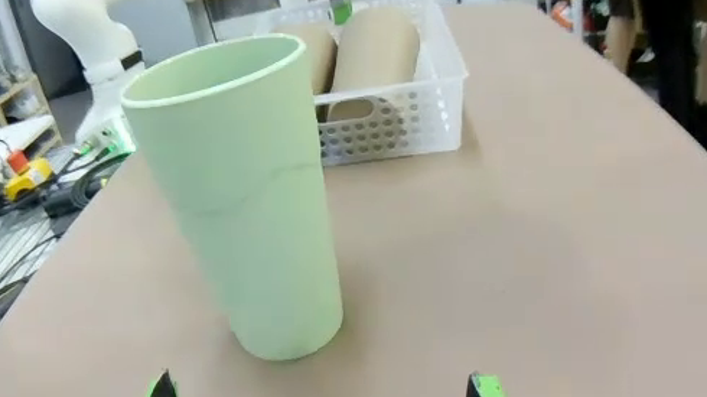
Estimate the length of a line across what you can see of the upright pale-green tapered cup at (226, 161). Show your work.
Physical span ≈ 16.9 cm
Endpoints: (211, 45), (252, 354)
Span in pixels = √((252 − 211)² + (354 − 45)²) = 312 px
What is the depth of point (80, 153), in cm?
89.9
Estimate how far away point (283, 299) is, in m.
0.257
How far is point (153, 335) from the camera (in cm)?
32.3
